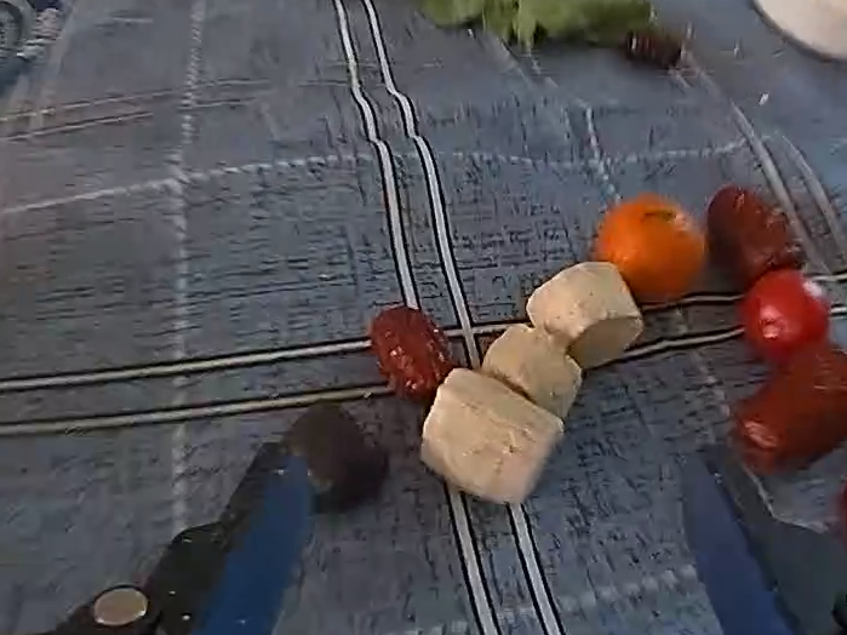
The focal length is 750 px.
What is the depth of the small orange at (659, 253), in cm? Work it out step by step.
Real size ≈ 3.5 cm
Endpoints: (614, 207), (691, 286)
Apparent size = √((691 − 614)² + (286 − 207)²) = 110 px
Distance from the camera = focal length × real size / apparent size = 750 × 3.5 / 110 = 23.9 cm
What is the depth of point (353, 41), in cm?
33.0
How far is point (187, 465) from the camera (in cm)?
18.0
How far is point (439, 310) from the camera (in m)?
0.23
